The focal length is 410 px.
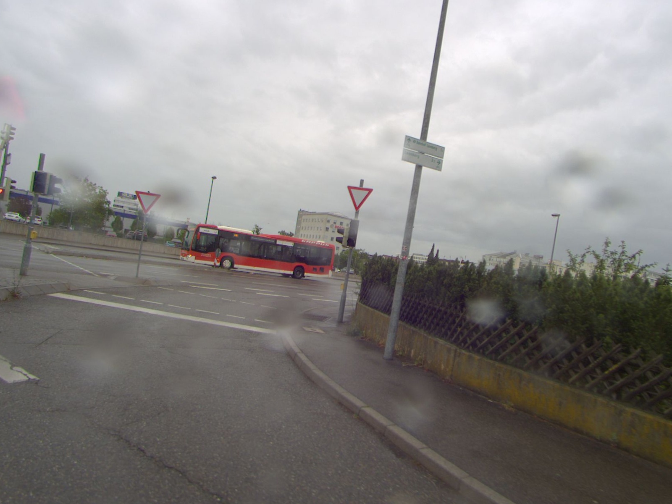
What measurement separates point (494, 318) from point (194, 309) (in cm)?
773

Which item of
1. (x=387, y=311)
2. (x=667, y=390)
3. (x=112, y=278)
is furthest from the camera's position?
(x=112, y=278)

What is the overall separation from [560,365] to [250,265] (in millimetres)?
28472

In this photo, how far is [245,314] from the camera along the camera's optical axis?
11437mm

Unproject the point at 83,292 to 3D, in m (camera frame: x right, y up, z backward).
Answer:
(-6.13, -0.96, -10.46)

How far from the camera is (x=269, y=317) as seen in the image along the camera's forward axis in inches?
461

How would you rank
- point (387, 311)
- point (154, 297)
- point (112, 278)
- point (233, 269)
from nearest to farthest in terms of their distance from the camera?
point (387, 311) → point (154, 297) → point (112, 278) → point (233, 269)

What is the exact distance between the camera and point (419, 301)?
7.49m

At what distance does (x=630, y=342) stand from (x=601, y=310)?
1.46ft

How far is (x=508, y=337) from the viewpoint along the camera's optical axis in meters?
5.33

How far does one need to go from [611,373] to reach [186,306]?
9.51 meters

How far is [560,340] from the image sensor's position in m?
4.84

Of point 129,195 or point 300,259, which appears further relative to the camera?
point 300,259

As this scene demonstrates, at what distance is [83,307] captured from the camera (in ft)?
28.0

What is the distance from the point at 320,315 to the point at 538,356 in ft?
32.3

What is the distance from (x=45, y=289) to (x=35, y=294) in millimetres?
735

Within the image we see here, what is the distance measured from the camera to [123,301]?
10.1 metres

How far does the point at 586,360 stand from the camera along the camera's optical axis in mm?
4589

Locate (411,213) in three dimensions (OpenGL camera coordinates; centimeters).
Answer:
(131, 64, -712)

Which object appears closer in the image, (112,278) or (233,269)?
(112,278)

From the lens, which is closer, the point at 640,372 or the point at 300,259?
the point at 640,372

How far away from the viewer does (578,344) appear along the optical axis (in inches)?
178

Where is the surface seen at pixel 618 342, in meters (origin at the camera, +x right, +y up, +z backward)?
(3.21, -0.98, -4.51)
